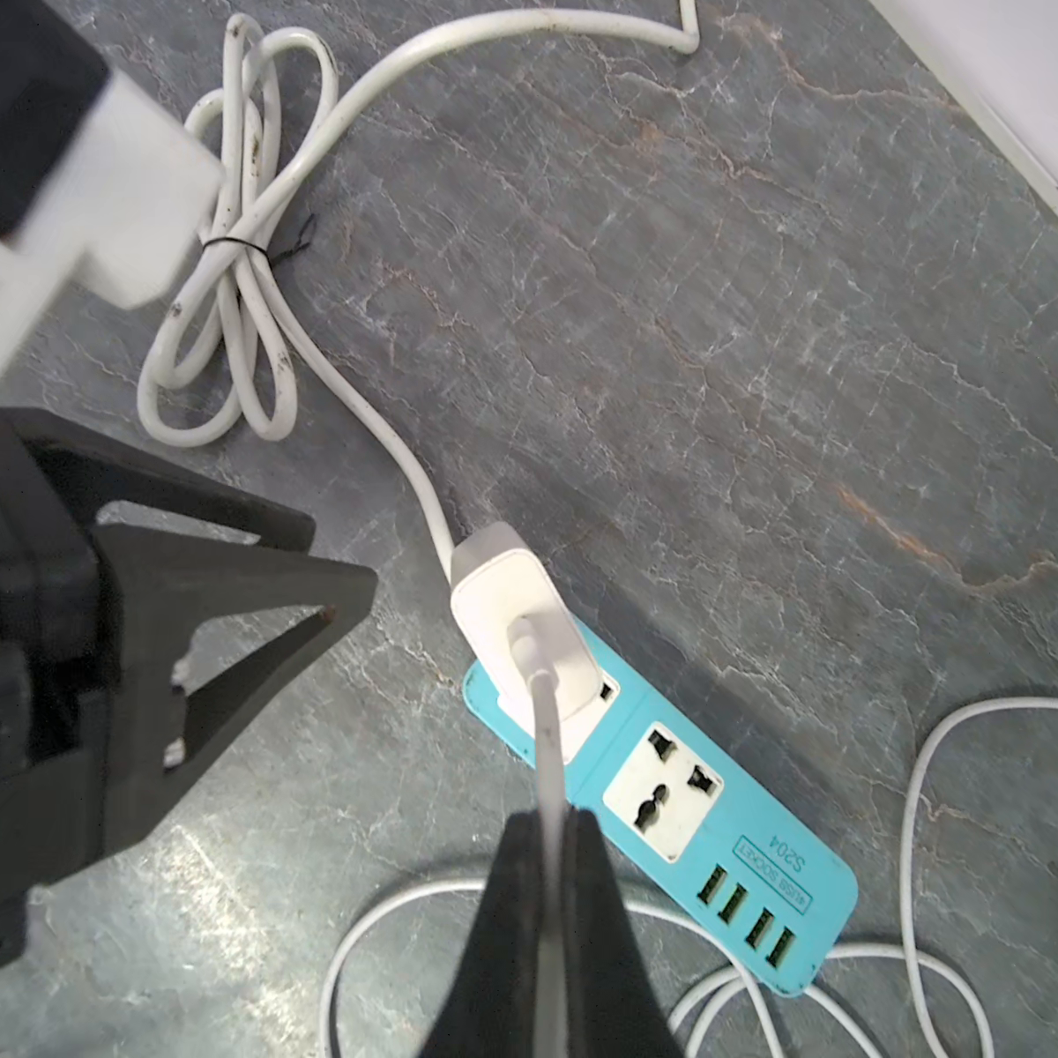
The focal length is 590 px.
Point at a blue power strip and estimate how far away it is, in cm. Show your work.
Pixel: (756, 879)
Opposite edges: (638, 865), (733, 761)
Span in pixels = √((733 - 638)² + (865 - 761)²) = 141 px
Actual span ≈ 4.7 cm
Distance from the camera = focal length × actual span / span in pixels = 590 × 4.7 / 141 = 19.7 cm
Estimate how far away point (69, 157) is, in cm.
8.2
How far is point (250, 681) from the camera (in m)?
0.146
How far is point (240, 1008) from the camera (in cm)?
21.1
